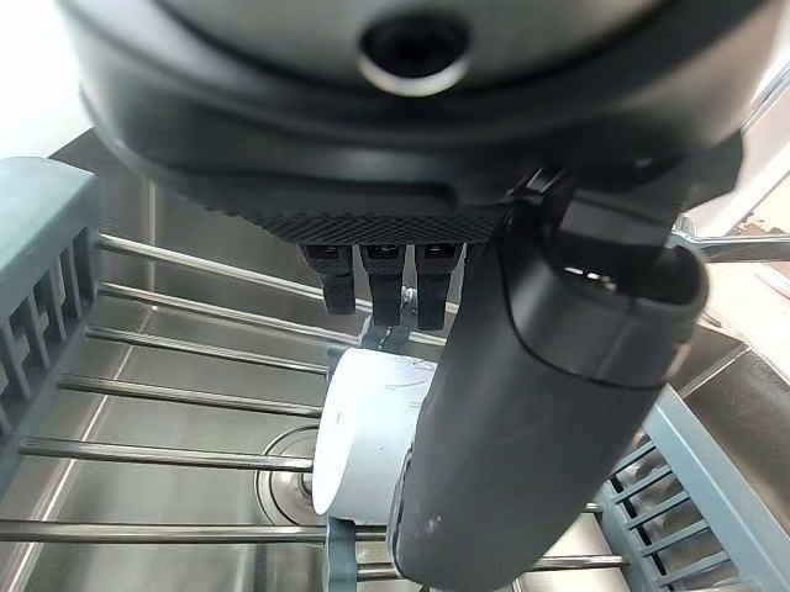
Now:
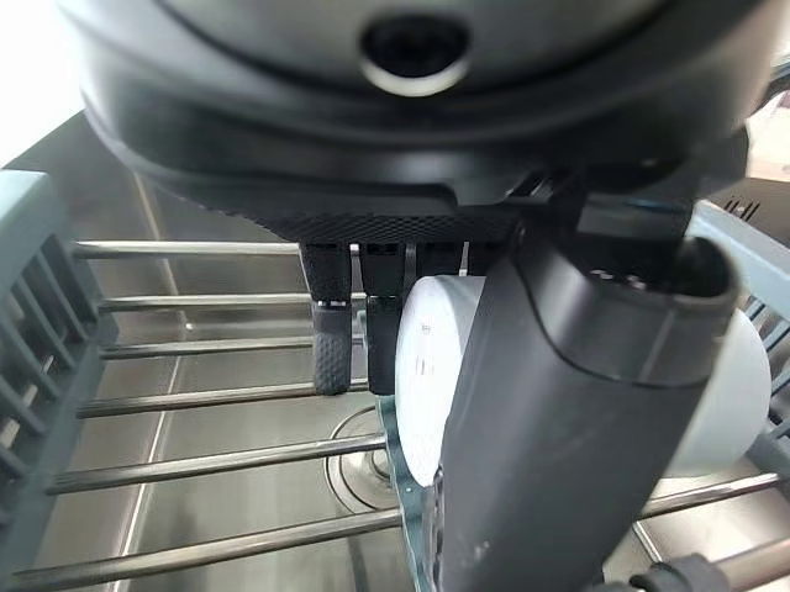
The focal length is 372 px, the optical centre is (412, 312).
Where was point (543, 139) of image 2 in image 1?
on the gripper
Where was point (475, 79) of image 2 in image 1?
on the gripper
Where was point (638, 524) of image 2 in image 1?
[514, 580]
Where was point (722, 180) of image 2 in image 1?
on the gripper
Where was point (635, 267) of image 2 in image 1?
on the gripper
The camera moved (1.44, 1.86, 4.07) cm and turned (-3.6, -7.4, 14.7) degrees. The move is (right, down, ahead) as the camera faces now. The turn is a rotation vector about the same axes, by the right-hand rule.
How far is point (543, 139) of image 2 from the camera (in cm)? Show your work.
Same point in image 1: it moves with the camera, so can't triangulate
Depth by eye ≈ 5.4 cm
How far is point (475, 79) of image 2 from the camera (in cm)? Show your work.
Same point in image 1: it moves with the camera, so can't triangulate
Depth by eye ≈ 4.9 cm
